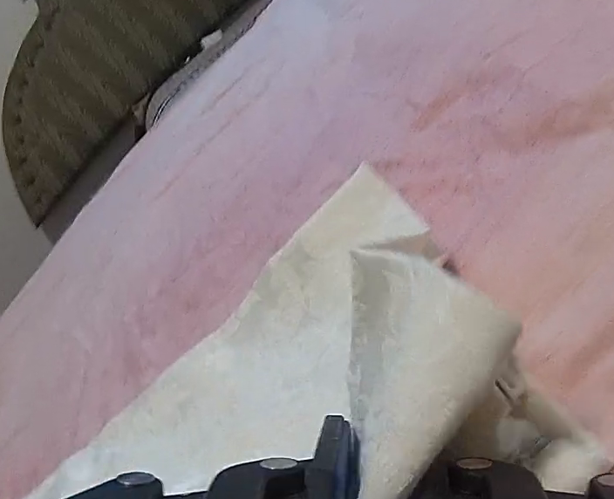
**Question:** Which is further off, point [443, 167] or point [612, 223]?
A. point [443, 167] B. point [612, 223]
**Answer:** A.

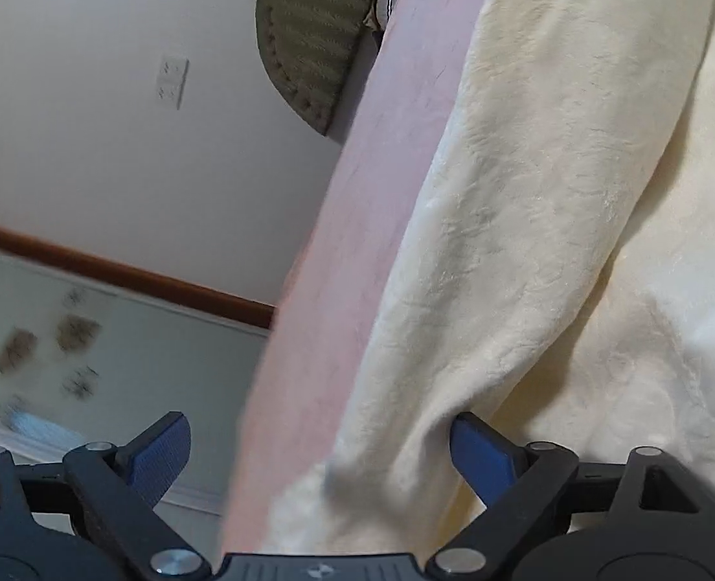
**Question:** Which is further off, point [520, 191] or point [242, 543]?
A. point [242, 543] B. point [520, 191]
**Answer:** A.

